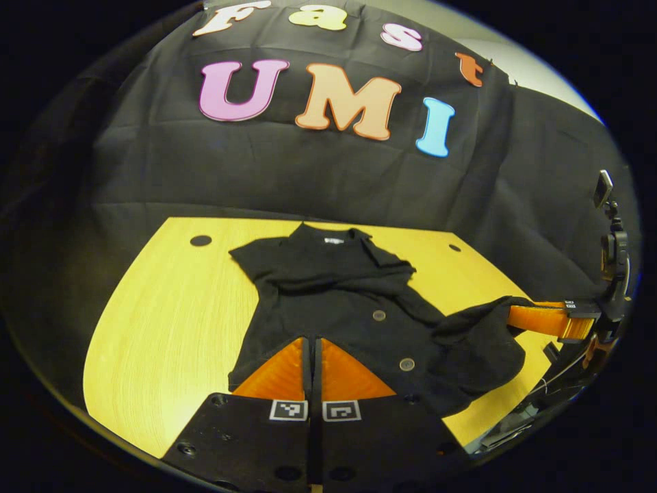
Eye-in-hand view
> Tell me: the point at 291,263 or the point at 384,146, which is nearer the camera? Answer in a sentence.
Of the point at 291,263 and the point at 384,146, the shallower in depth is the point at 291,263.
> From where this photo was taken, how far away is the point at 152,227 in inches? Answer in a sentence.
The distance between the lens and the point at 152,227 is 23.9 inches.
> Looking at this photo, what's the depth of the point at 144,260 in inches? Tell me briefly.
The depth of the point at 144,260 is 12.5 inches.
